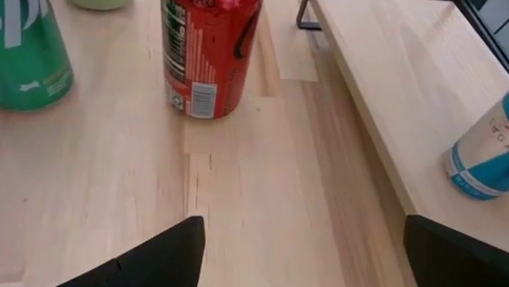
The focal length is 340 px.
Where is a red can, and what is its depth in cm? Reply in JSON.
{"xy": [210, 4], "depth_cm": 19.7}
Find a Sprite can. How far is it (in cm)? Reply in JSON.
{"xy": [2, 39], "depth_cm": 20.0}
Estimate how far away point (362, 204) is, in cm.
28.2
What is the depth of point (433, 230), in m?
0.091
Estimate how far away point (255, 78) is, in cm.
33.0
